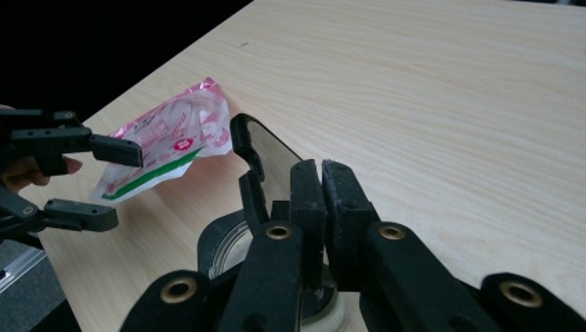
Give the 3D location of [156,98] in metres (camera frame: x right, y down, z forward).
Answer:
(-0.207, -0.102, 0.456)

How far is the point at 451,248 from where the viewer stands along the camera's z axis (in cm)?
22.5

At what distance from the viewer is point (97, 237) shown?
317 millimetres

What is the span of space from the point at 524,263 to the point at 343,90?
24.4 centimetres

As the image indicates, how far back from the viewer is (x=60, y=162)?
255mm

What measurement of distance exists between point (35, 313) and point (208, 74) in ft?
3.648

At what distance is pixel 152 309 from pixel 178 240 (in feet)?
0.842

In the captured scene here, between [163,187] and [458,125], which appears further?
[163,187]

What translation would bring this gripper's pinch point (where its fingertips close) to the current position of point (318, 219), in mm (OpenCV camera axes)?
(-2, 7, -36)

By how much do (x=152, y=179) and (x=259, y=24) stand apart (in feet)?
1.231

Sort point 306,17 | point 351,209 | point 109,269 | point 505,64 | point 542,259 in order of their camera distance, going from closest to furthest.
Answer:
point 351,209, point 542,259, point 109,269, point 505,64, point 306,17

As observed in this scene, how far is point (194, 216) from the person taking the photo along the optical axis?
0.990 feet

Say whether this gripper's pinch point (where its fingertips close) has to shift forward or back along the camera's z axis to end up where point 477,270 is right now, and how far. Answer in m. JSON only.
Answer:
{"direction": "forward", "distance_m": 0.099}

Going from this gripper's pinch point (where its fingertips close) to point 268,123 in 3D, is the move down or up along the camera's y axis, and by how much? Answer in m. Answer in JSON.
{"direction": "up", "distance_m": 0.056}

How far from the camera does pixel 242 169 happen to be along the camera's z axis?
1.067 ft

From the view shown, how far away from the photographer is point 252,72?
436mm

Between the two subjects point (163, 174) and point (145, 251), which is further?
point (145, 251)

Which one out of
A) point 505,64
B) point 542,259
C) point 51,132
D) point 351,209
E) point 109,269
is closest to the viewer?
point 351,209

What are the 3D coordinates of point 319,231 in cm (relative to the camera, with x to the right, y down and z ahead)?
(0.7, 1.7, 7.7)

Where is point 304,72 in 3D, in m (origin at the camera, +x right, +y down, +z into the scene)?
(0.016, -0.125, 0.405)

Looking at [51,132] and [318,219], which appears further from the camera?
[51,132]

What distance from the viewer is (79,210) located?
20.0cm

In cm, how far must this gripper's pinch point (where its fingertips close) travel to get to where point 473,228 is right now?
18.0

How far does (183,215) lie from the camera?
1.005 feet

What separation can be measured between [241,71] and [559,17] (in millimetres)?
402

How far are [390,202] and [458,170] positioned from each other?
0.067m

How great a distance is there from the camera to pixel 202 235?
18.5 centimetres
